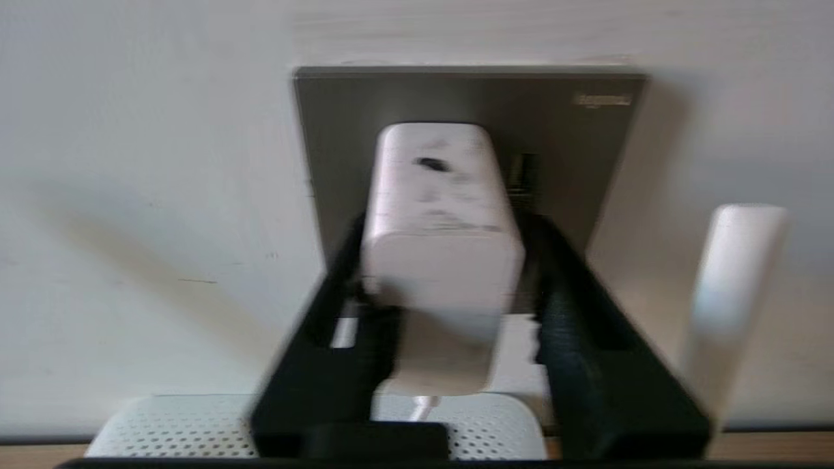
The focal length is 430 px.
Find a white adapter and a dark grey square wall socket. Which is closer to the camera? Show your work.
White adapter: at (441, 241), depth ≈ 8.5 cm
Dark grey square wall socket: at (554, 111), depth ≈ 11.0 cm
Depths: 8.5 < 11.0
Closer to the camera: white adapter
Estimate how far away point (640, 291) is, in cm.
16.5
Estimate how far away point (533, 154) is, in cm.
11.8
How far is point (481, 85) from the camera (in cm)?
10.5
